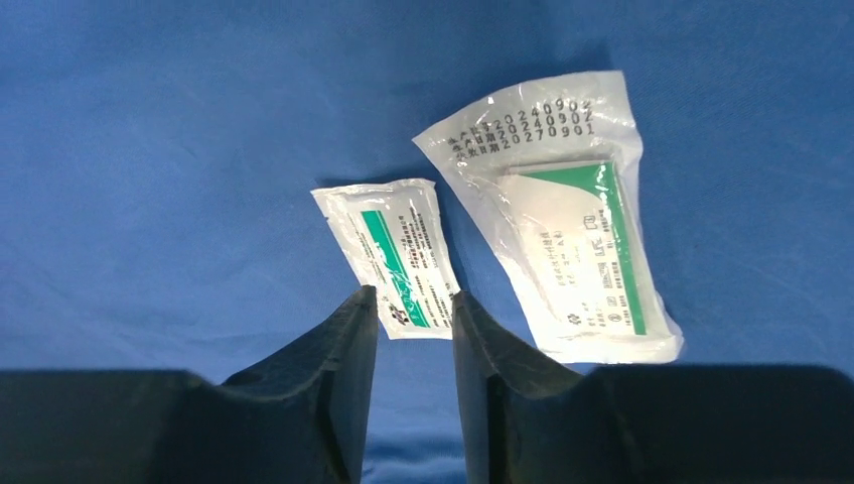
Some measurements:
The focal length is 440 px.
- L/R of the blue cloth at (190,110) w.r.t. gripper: Left.
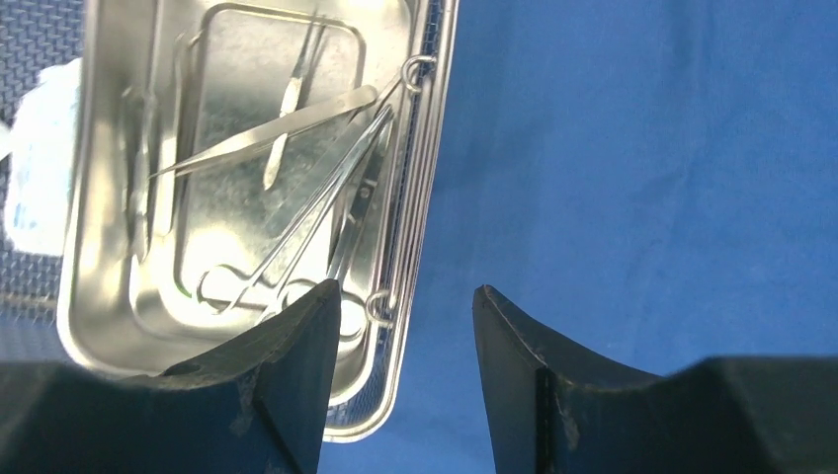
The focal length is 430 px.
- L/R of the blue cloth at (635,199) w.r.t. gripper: Right.
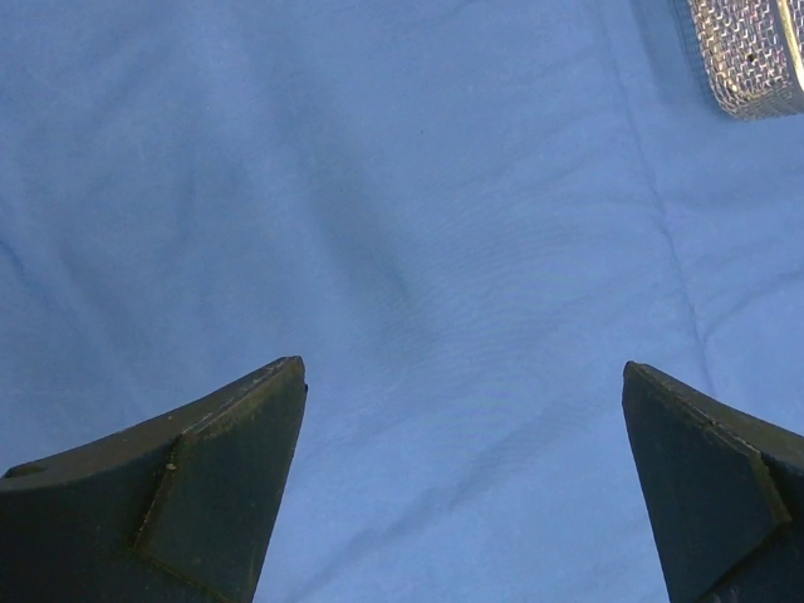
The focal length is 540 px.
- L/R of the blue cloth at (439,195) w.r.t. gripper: Left.
